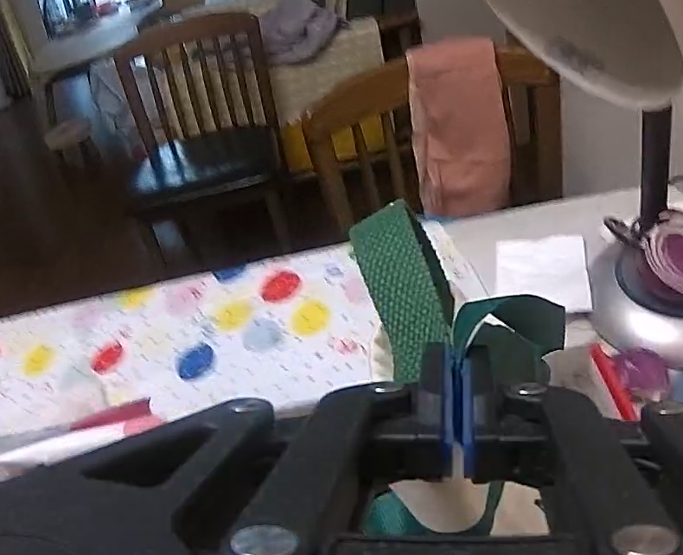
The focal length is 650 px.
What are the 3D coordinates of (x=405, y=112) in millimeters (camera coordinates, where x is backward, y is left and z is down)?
(-1057, -104, -276)

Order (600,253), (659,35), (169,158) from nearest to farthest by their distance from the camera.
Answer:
1. (659,35)
2. (600,253)
3. (169,158)

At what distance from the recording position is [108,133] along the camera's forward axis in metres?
3.138

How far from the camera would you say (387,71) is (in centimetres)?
99.8

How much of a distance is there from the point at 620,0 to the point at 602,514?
278 mm

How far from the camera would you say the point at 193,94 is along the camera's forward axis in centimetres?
178.5

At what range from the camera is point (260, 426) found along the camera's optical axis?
3.82 inches

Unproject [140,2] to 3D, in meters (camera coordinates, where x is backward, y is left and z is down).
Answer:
(-3.723, 1.347, -1.691)

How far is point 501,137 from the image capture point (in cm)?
101.5

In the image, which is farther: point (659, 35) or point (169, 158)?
point (169, 158)

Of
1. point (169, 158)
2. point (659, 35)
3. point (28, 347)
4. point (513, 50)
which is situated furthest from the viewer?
point (169, 158)

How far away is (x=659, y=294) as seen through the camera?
17.70 inches

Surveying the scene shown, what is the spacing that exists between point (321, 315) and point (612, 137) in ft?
1.794

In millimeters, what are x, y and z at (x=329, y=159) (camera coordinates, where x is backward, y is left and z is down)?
(-1006, 20, -184)

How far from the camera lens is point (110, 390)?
55.8cm

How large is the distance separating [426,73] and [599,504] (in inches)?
38.87

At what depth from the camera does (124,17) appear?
135.18 inches

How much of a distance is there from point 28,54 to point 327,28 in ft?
11.280

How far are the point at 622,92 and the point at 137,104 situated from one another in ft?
5.424

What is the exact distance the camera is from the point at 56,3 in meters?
4.104

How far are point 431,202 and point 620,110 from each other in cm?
37.4

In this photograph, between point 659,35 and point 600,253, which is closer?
point 659,35

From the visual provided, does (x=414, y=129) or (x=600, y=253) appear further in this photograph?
(x=414, y=129)
